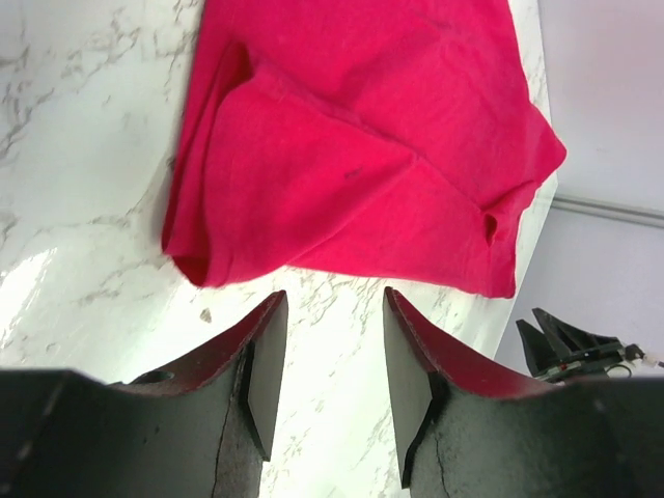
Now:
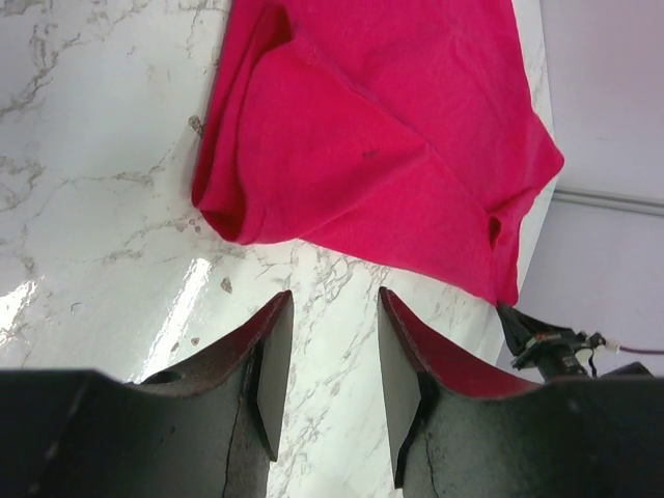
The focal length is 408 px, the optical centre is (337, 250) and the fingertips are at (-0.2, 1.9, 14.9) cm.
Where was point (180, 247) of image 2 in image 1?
[158, 283]
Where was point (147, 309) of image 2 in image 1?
[125, 344]
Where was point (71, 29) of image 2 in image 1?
[44, 85]
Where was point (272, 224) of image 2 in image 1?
[242, 266]
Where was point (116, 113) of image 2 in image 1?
[92, 161]
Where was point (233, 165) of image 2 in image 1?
[199, 209]
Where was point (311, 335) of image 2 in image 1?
[294, 358]
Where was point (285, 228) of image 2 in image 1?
[260, 265]
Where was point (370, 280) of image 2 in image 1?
[356, 300]
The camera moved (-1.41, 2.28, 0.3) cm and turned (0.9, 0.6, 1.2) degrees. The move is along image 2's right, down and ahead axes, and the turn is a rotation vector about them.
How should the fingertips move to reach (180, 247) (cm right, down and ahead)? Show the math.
In image 1: (158, 283)
Lens distortion: small
Without the rotation = (158, 283) rotated by (-0.9, -0.6, -1.2) degrees = (153, 293)
Parallax in y = 293 - 247 = 46 px
Pixels from centre = 293 - 250 = 43 px
Depth = (focal length · move down - pixels from centre · move ahead) / parallax = (408 · 2.28 - 43 · 0.3) / 46 = (930.24 - 12.9) / 46 = 917.34 / 46 = 19.9 cm
Right of the camera = (x - centre x) · depth / focal length = (180 - 337) · 19.9 / 408 = -7.7 cm
Down from the camera = (y - centre y) · depth / focal length = (247 - 250) · 19.9 / 408 = -0.1 cm
From the fingertips = (right, down, depth) - fingertips = (-7.7, -0.1, 19.9) - (-0.2, 1.9, 14.9) = (-7.5, -2.0, 5.0) cm
Between the fingers? no
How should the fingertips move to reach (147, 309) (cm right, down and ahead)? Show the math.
In image 1: (125, 344)
Lens distortion: small
Without the rotation = (125, 344) rotated by (-0.9, -0.6, -1.2) degrees = (121, 356)
Parallax in y = 356 - 309 = 47 px
Pixels from centre = 356 - 250 = 106 px
Depth = (focal length · move down - pixels from centre · move ahead) / parallax = (408 · 2.28 - 106 · 0.3) / 47 = (930.24 - 31.8) / 47 = 898.44 / 47 = 19.1 cm
Right of the camera = (x - centre x) · depth / focal length = (147 - 337) · 19.1 / 408 = -8.9 cm
Down from the camera = (y - centre y) · depth / focal length = (309 - 250) · 19.1 / 408 = 2.8 cm
From the fingertips = (right, down, depth) - fingertips = (-8.9, 2.8, 19.1) - (-0.2, 1.9, 14.9) = (-8.7, 0.9, 4.2) cm
Between the fingers? no
